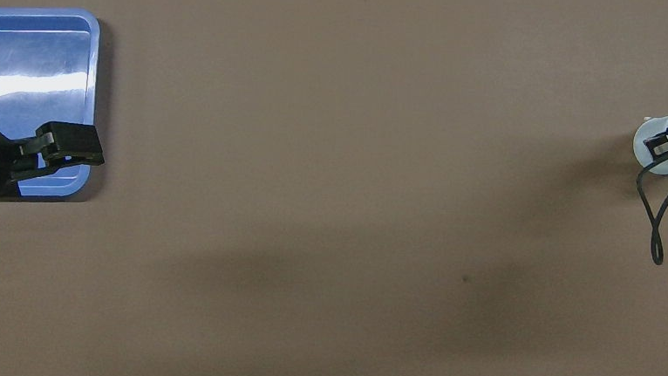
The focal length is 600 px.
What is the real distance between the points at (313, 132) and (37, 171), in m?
0.416
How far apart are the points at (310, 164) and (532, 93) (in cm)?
34.5
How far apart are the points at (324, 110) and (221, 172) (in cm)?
17.4
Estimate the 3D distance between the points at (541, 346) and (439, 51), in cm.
44.6
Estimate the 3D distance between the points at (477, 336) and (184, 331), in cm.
41.0
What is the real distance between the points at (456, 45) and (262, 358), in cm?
52.7
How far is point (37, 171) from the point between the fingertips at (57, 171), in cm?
8.3
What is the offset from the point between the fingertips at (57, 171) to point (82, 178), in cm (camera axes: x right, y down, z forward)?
-8.6, 3.4, 23.6
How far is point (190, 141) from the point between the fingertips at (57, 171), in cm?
27.1
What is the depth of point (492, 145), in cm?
88.1
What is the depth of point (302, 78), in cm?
89.0
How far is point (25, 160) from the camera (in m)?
0.502
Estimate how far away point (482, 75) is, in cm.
89.3
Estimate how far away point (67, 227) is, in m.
0.845
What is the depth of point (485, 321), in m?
0.845
